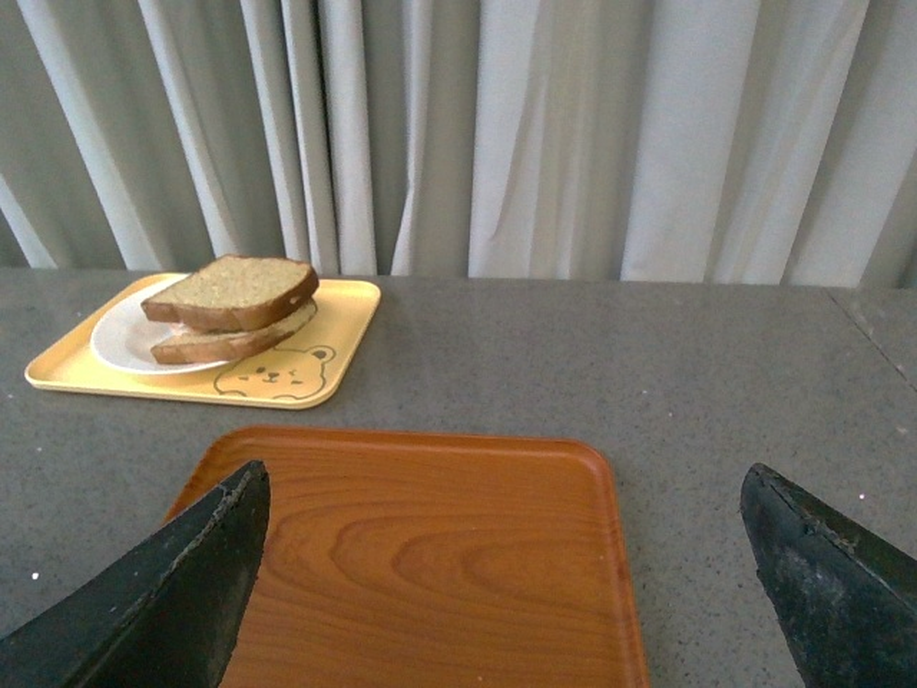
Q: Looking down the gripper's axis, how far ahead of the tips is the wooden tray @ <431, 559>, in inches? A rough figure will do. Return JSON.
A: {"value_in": 7}
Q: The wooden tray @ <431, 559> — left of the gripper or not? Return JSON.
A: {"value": true}
